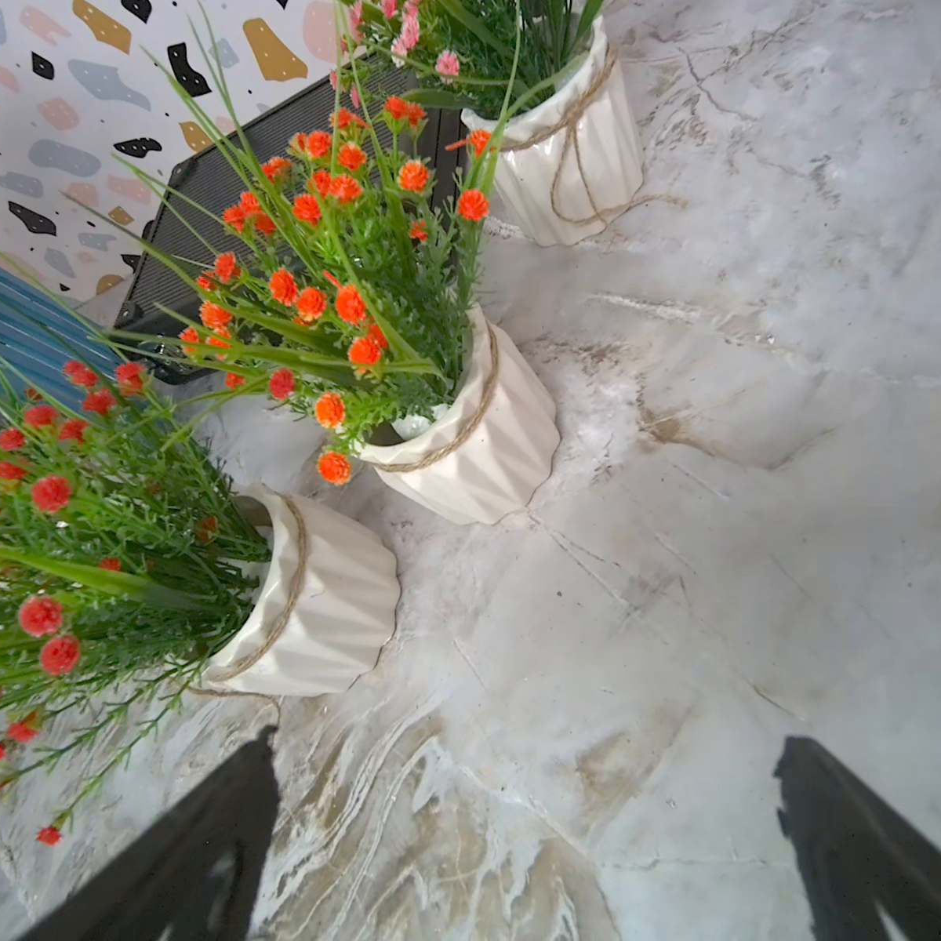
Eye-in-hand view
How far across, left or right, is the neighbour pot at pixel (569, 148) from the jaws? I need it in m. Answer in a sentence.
The left/right gap between the gripper fingers and the neighbour pot at pixel (569, 148) measures 0.019 meters right.
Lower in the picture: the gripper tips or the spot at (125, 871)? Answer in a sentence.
The spot at (125, 871) is lower in the picture.
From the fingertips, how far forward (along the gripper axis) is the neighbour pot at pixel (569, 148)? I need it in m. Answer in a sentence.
Depth-wise, along the approach, the neighbour pot at pixel (569, 148) lies in front of the fingers by 0.262 meters.
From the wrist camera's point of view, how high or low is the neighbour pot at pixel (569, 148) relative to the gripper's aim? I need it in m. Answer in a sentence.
The TCP, moving up or down in the tool frame to center on the neighbour pot at pixel (569, 148), needs to go 0.104 meters up.
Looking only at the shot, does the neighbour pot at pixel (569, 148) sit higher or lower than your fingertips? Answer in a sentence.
The neighbour pot at pixel (569, 148) is higher in the shot.
